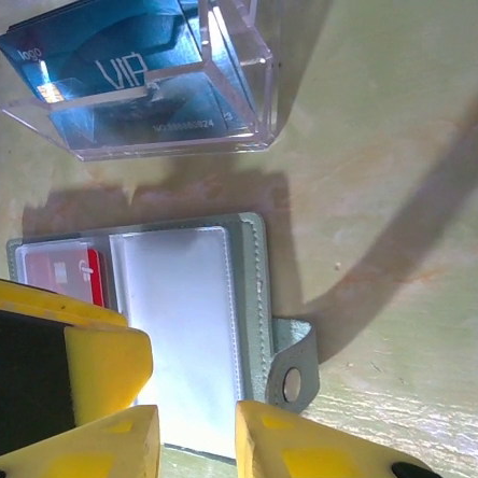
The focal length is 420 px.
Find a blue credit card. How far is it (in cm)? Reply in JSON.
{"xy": [89, 47], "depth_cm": 14.5}
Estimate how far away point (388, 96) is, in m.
0.132
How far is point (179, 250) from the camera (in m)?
0.174
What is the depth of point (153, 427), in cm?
8.3
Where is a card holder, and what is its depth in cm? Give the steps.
Pixel: (187, 280)
Edge pixels: (152, 223), (179, 446)
Span in the image = sqrt((179 - 152)^2 + (446 - 223)^2) = 225 px
Actual span: about 10.1 cm
Depth = focal length * actual span / span in the image = 420 * 10.1 / 225 = 18.9 cm
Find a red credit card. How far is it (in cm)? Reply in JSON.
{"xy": [65, 271], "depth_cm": 21.3}
